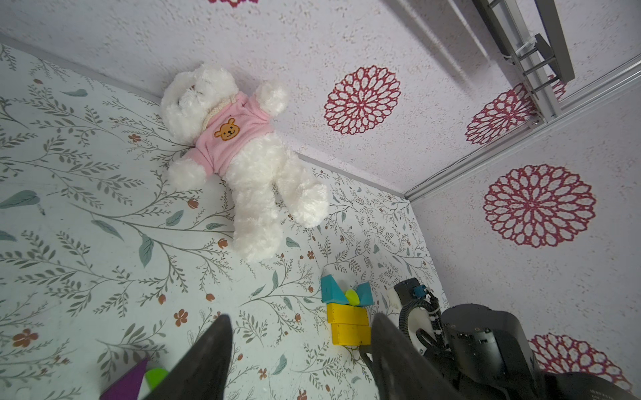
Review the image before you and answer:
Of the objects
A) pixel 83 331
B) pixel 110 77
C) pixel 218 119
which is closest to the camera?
pixel 83 331

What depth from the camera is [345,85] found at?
45.1 cm

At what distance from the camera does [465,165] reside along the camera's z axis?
68.5 centimetres

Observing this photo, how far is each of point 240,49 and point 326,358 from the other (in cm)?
49.2

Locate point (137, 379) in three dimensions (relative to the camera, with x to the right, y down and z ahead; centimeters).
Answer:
(-15.8, 16.1, 21.1)

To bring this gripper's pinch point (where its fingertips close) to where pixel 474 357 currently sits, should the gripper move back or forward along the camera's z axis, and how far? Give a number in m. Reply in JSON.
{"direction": "forward", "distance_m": 0.131}

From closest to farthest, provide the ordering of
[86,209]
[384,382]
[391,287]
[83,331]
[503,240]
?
[384,382] → [83,331] → [86,209] → [391,287] → [503,240]

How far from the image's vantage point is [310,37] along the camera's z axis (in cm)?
37.3

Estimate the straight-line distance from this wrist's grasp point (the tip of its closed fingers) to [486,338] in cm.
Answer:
23.8

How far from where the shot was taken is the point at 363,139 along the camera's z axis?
581mm

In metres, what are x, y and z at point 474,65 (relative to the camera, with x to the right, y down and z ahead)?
(0.344, -0.251, 0.452)

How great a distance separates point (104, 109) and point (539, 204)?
0.941m

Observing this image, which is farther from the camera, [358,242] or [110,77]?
[358,242]

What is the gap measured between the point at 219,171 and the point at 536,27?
58.4 cm

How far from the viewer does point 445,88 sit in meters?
0.486

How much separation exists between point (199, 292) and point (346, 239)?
31.1 centimetres

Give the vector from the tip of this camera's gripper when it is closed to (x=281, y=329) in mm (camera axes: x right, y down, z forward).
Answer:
(-36, 134, 239)

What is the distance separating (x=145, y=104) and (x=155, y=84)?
0.049 m

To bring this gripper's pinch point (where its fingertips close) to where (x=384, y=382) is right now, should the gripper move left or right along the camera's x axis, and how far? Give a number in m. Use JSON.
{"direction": "right", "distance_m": 0.028}

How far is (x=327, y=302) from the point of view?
0.392m

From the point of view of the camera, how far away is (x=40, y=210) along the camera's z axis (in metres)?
0.243

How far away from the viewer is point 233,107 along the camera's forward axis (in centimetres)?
34.8

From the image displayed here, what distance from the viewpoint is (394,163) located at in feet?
2.211

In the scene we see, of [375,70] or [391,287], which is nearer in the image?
[375,70]

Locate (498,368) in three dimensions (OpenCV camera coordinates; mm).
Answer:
(185, 153, 214)

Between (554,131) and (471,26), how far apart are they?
1.312 ft

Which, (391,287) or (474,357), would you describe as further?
(391,287)
